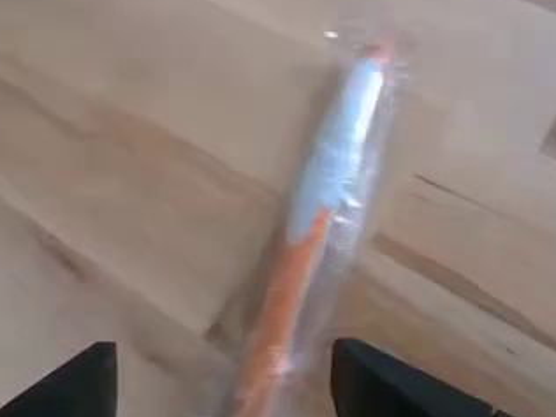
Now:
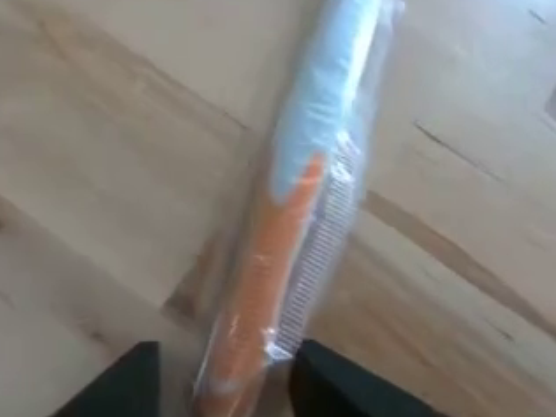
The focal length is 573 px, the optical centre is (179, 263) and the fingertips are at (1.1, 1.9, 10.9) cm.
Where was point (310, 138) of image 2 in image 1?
[321, 195]
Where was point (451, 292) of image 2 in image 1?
[456, 315]
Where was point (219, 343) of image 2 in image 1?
[244, 359]
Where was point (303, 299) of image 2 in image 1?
[313, 322]
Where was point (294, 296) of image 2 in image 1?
[305, 319]
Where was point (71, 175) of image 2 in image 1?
[133, 236]
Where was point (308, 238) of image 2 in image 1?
[318, 273]
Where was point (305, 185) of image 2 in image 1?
[315, 232]
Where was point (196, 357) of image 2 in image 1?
[229, 371]
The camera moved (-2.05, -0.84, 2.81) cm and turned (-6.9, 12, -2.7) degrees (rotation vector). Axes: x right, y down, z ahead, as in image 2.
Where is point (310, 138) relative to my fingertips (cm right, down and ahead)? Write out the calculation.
Same point in image 1: (321, 195)
Lens distortion: small
With the camera's turn undone = (321, 195) rotated by (6.9, -12, 2.7) degrees = (204, 131)
Disparity in x = 204 - 310 = -106 px
Pixels from centre = 204 - 179 = 25 px
Depth = (focal length * move right - pixels from centre * move ahead) / disparity = (573 * (-2.05) - 25 * 2.81) / (-106) = (-1174.65 - 70.25) / (-106) = -1244.9 / (-106) = 11.7 cm
Right of the camera = (x - centre x) * depth / focal length = (310 - 179) * 11.7 / 573 = 2.7 cm
Down from the camera = (y - centre y) * depth / focal length = (138 - 263) * 11.7 / 573 = -2.6 cm
Offset = (right, down, depth) - fingertips = (2.7, -2.6, 11.7) - (1.1, 1.9, 10.9) = (1.6, -4.5, 0.8) cm
Between the fingers? no
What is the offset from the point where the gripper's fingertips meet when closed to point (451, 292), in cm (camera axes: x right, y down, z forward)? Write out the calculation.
Same point in image 1: (456, 315)
Lens distortion: small
With the camera's turn undone = (456, 315) rotated by (6.9, -12, 2.7) degrees = (318, 254)
Disparity in x = 318 - 451 = -133 px
Pixels from centre = 318 - 179 = 139 px
Depth = (focal length * move right - pixels from centre * move ahead) / disparity = (573 * (-2.05) - 139 * 2.81) / (-133) = (-1174.65 - 390.59) / (-133) = -1565.24 / (-133) = 11.8 cm
Right of the camera = (x - centre x) * depth / focal length = (451 - 179) * 11.8 / 573 = 5.6 cm
Down from the camera = (y - centre y) * depth / focal length = (292 - 263) * 11.8 / 573 = 0.6 cm
Offset = (right, down, depth) - fingertips = (5.6, 0.6, 11.8) - (1.1, 1.9, 10.9) = (4.5, -1.3, 0.9) cm
Between the fingers? maybe
